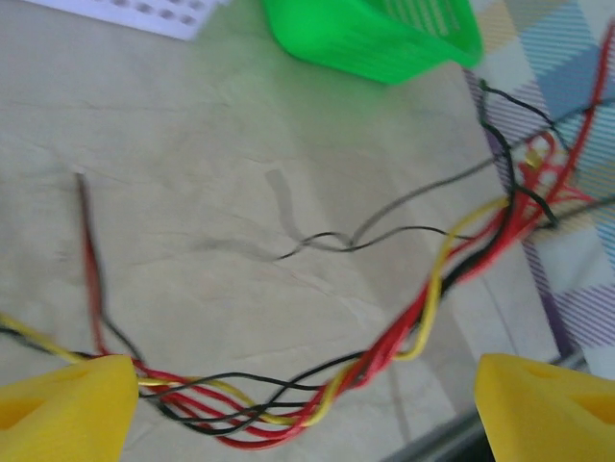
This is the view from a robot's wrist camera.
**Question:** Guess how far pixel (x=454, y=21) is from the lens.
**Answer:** Roughly 16.8in

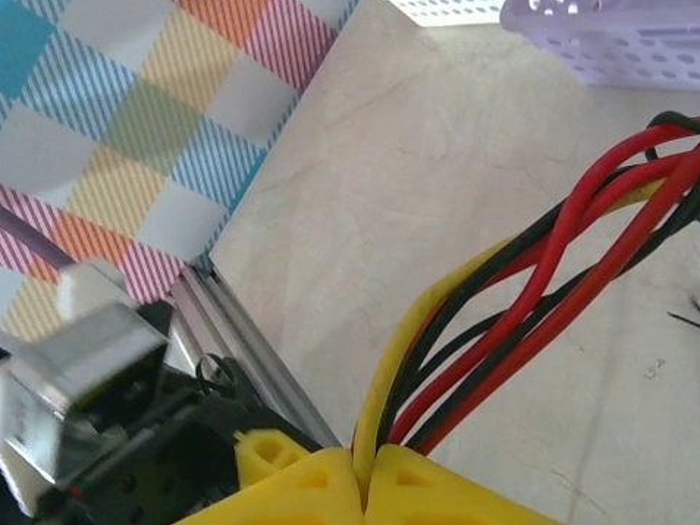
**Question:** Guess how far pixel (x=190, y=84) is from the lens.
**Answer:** Roughly 26.2in

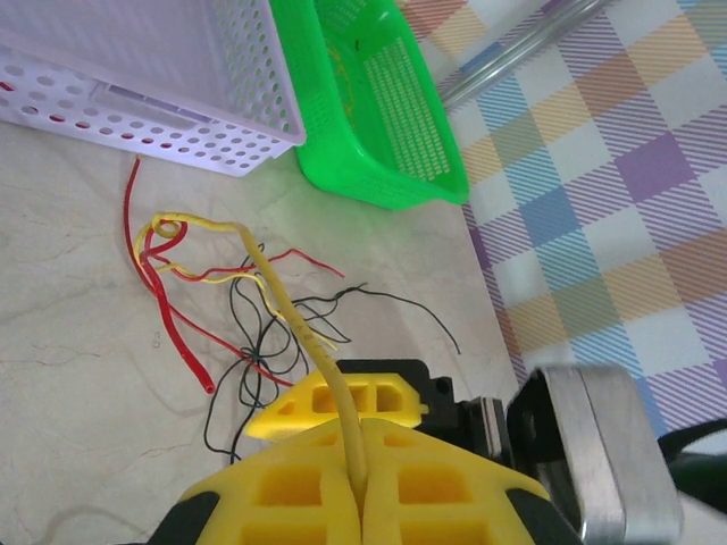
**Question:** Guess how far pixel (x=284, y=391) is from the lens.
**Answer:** Roughly 14.6in

